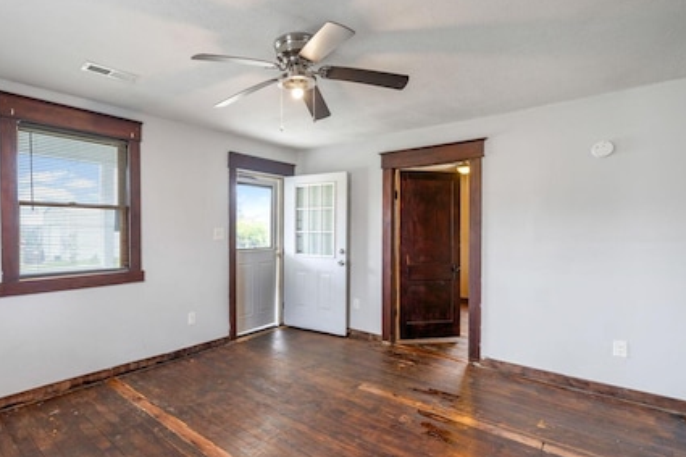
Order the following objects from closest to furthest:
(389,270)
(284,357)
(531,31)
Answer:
(531,31) < (284,357) < (389,270)

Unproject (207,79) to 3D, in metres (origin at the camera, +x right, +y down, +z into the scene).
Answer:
(-1.01, -1.08, 2.63)

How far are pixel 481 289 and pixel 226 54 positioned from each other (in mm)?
3225

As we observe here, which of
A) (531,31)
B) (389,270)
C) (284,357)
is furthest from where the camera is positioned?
(389,270)

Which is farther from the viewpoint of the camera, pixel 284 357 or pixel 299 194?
pixel 299 194

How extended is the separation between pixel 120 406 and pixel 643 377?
4.07 m

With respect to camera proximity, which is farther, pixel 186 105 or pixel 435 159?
pixel 435 159

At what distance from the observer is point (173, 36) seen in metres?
2.04

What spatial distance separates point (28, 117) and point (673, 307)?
512 cm

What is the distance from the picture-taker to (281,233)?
5.12 meters

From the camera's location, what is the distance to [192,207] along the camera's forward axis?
3.81 metres

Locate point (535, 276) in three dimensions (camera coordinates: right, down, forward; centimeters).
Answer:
(171, 46, 382)

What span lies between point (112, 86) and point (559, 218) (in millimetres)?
3935

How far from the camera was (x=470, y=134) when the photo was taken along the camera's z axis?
4116mm

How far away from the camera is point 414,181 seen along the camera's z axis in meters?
4.69

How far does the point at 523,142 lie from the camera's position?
3.88m

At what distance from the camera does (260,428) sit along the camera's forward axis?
2402 millimetres

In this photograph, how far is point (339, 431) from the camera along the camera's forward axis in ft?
8.05

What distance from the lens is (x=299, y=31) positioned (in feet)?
6.77

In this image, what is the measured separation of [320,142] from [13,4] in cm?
347

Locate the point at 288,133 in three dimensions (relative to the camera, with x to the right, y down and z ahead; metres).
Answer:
(-0.68, -1.08, 4.28)

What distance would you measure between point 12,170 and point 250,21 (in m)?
2.13

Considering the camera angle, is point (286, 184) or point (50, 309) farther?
point (286, 184)
